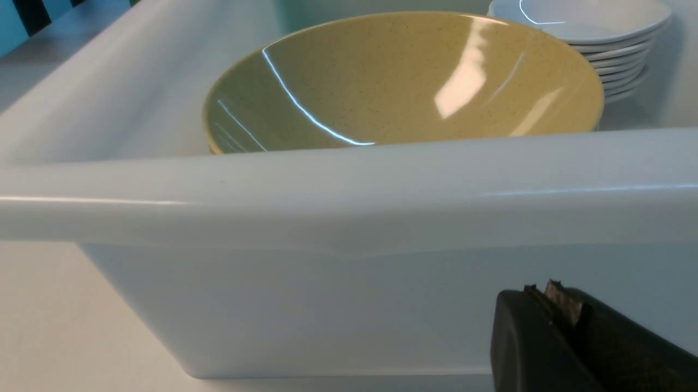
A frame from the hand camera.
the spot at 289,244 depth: 13.9 cm
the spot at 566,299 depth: 10.7 cm
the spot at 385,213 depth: 13.3 cm
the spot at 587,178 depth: 13.1 cm
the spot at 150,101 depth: 26.5 cm
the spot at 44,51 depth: 71.7 cm
